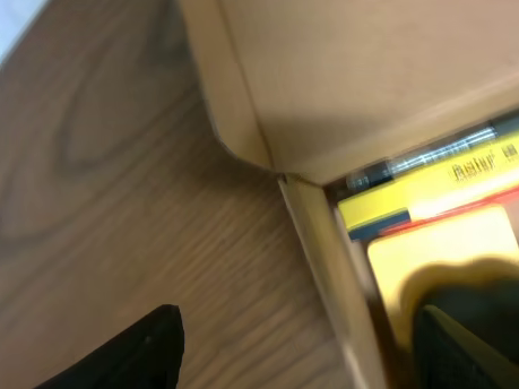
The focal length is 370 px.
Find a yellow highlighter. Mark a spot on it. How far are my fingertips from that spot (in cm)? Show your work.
Where the fingertips would meet: pixel (291, 325), depth ≈ 9.5 cm
Yellow highlighter: pixel (461, 182), depth ≈ 18.3 cm
Ahead = object depth - fingertip depth = 18.3 - 9.5 = 8.8 cm
Right of the fingertips ≈ 8.4 cm
Down from the fingertips ≈ -4.0 cm
Total distance = sqrt(ahead^2 + right^2 + down^2) = sqrt(8.8^2 + 8.4^2 + (-4.0)^2) = 12.8 cm
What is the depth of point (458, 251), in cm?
20.5
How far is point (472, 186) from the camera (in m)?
0.182
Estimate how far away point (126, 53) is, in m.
0.266
